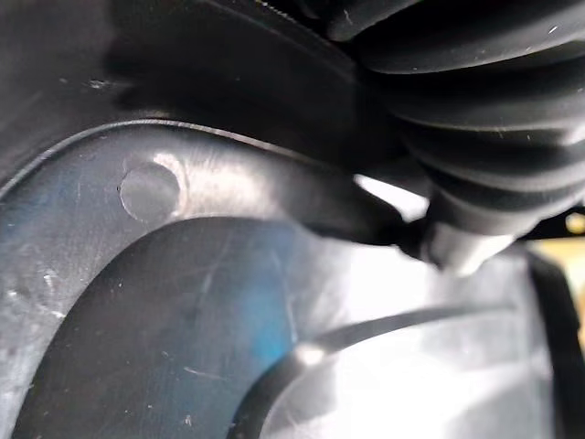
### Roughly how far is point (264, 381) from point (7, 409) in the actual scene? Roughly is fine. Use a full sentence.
Measured in 3D, the distance from point (264, 381) to point (7, 409) is 7 cm.

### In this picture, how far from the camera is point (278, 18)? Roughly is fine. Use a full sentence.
The image puts point (278, 18) at a depth of 7 cm.

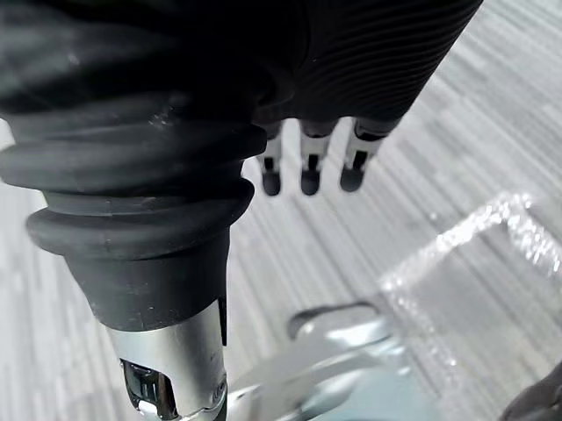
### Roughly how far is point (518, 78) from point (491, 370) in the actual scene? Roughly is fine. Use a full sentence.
Measured in 3D, the distance from point (518, 78) to point (491, 370) is 61 cm.

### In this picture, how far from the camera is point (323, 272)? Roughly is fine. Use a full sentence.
The image puts point (323, 272) at a depth of 60 cm.

